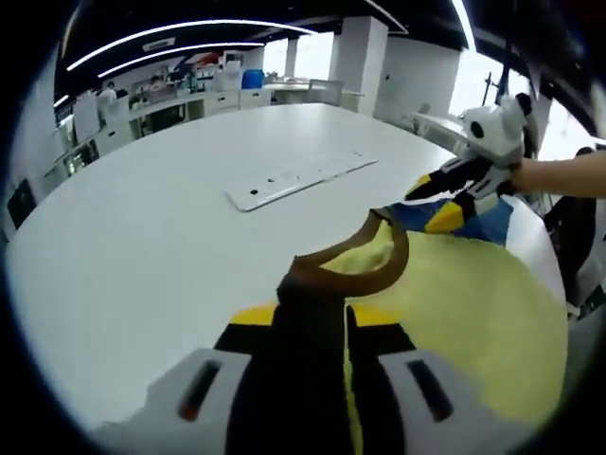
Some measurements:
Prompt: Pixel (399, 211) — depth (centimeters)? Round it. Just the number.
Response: 24

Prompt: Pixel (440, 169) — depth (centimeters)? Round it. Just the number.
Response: 23

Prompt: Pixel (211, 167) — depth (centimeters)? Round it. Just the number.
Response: 30

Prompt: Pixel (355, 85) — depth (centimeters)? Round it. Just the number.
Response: 341

